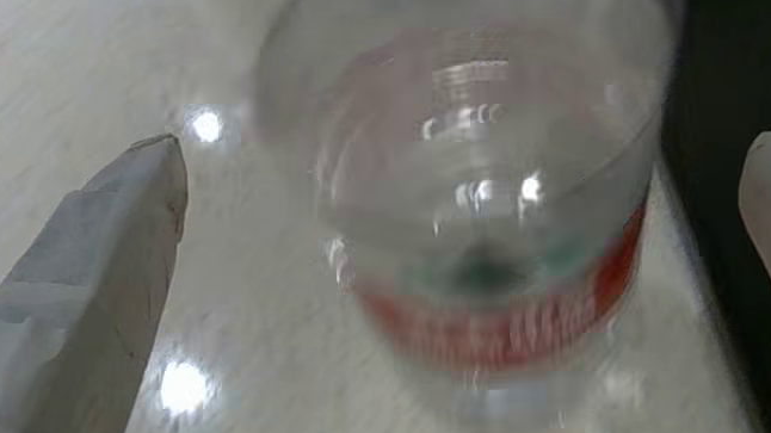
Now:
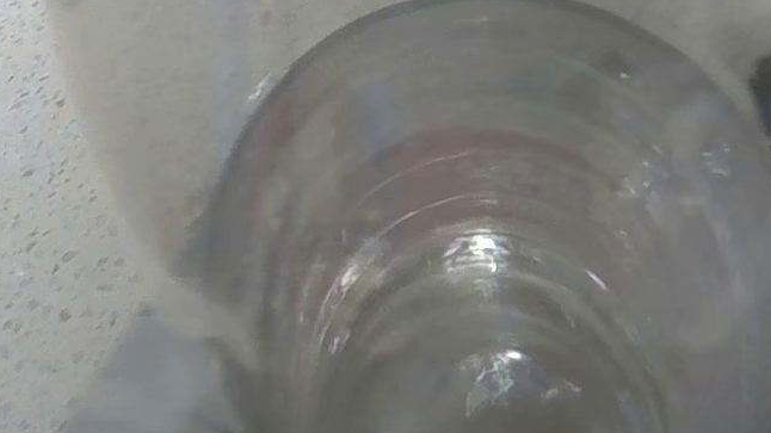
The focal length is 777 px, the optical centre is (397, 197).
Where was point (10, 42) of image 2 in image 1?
out of view
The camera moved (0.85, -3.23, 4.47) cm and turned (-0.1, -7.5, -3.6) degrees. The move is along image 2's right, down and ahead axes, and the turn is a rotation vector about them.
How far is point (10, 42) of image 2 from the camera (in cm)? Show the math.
In image 1: out of view, so can't triangulate
Depth by eye ≈ 35.4 cm
